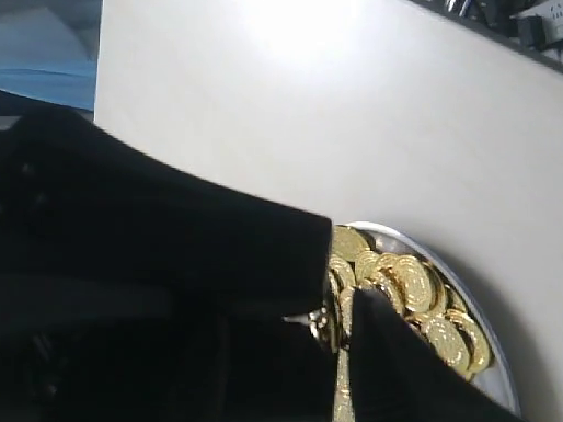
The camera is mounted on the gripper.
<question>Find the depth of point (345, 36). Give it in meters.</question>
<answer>0.366 m</answer>
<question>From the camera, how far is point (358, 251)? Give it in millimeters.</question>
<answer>366 mm</answer>
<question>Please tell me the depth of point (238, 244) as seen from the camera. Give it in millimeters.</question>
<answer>106 mm</answer>
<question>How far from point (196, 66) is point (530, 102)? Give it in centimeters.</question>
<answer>36.7 cm</answer>
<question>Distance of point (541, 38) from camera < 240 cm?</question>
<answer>yes</answer>
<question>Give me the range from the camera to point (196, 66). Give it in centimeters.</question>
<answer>55.0 cm</answer>
